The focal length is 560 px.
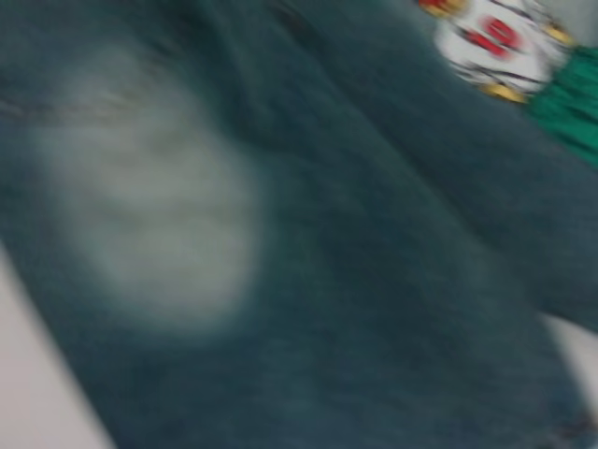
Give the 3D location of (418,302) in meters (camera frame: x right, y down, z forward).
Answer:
(0.055, 0.037, 0.274)

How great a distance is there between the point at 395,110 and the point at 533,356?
0.139 meters

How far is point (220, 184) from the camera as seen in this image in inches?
11.41

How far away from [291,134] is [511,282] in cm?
13.4

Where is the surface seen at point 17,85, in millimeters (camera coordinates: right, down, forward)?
(-159, -78, 316)

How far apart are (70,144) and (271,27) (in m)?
0.125

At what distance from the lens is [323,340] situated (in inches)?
10.53

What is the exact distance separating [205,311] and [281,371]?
0.154ft

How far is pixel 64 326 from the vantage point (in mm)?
279

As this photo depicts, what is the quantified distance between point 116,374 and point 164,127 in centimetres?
12.8

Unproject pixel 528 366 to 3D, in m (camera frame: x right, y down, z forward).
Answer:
(0.104, 0.065, 0.266)

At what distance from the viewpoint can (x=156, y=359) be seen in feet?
0.885

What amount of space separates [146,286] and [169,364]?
1.56 inches

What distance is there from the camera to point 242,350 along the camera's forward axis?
0.875 feet

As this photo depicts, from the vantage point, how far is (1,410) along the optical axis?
0.896ft

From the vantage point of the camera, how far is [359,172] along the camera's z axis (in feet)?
0.956

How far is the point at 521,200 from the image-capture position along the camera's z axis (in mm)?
280

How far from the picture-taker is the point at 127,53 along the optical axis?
1.036 ft
